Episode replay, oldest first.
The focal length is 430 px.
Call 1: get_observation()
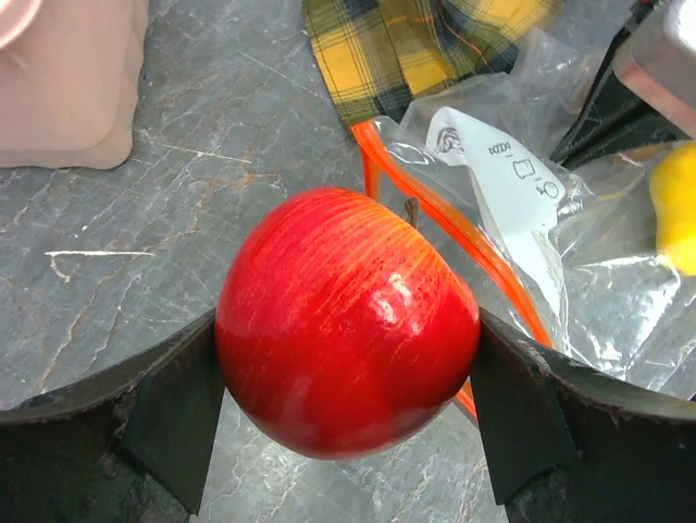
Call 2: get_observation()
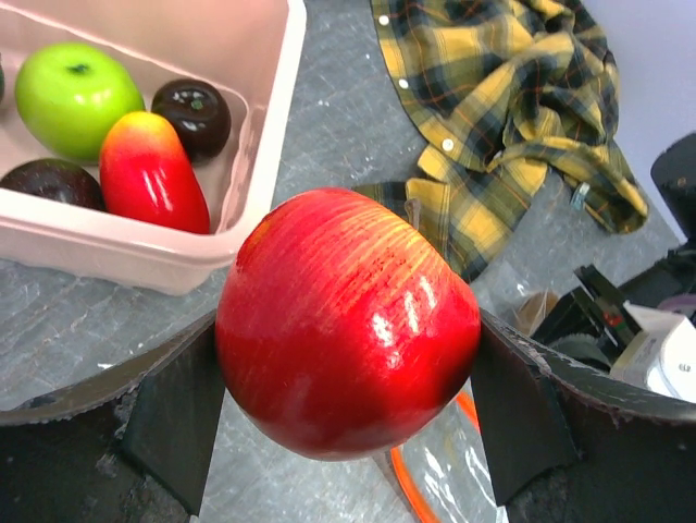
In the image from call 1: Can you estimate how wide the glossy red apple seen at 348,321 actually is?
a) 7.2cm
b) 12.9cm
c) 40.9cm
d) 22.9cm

a) 7.2cm

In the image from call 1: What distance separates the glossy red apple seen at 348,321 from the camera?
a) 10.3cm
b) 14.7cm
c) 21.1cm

a) 10.3cm

